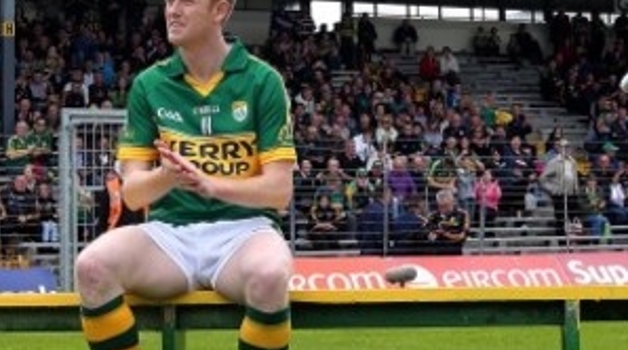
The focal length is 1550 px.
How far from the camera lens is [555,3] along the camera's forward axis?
142ft

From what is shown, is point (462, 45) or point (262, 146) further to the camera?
point (462, 45)

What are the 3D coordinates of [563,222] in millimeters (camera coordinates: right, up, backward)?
(3829, -724, -24083)

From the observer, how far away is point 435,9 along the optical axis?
41.4m

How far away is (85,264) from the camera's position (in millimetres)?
5523

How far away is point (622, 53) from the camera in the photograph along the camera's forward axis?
1459 inches

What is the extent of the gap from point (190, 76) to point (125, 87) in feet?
73.4

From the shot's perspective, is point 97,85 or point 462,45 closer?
point 97,85

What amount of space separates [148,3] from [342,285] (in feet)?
57.4

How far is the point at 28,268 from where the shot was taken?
1944 cm

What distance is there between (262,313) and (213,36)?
42.5 inches

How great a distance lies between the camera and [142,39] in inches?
1187

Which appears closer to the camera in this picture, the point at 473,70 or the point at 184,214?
the point at 184,214

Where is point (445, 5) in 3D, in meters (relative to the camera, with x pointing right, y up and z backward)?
(3.52, 4.55, -41.61)

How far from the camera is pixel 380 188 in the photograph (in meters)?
22.6

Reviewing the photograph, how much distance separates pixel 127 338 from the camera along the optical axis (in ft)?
18.5

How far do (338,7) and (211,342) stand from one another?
2655 centimetres

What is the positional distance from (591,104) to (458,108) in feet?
13.9

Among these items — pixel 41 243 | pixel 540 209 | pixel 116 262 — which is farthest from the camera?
pixel 540 209

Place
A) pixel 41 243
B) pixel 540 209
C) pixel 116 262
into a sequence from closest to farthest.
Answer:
1. pixel 116 262
2. pixel 41 243
3. pixel 540 209

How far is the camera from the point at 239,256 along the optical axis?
18.6 ft

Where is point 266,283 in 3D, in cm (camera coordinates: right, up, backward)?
(-17, -38, -549)

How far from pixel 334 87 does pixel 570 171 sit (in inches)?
317
